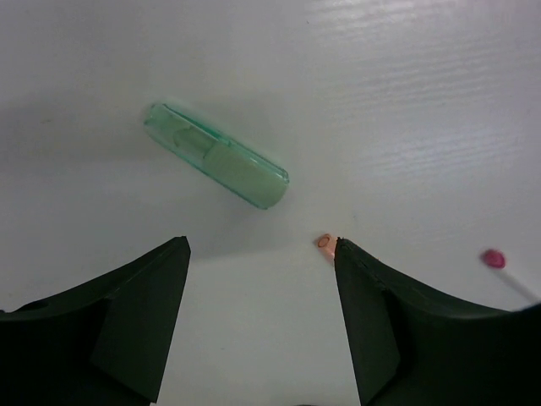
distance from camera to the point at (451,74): 7 in
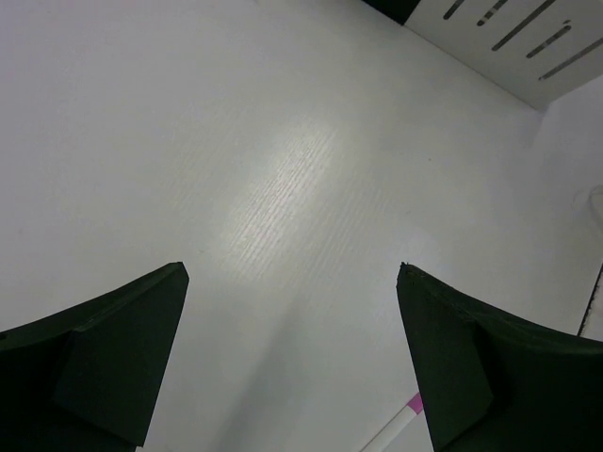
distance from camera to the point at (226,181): 14 in
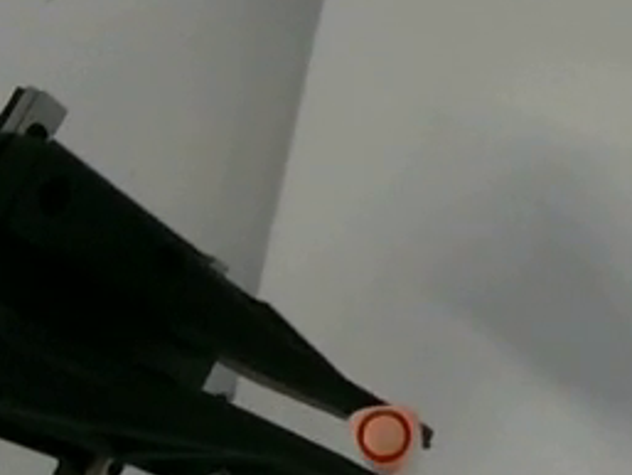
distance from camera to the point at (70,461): 11 in
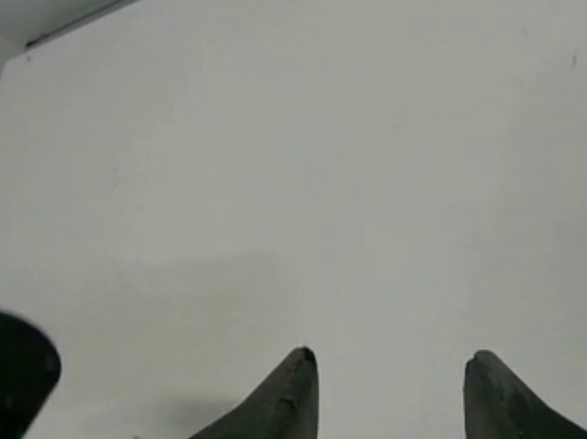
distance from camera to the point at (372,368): 17 in
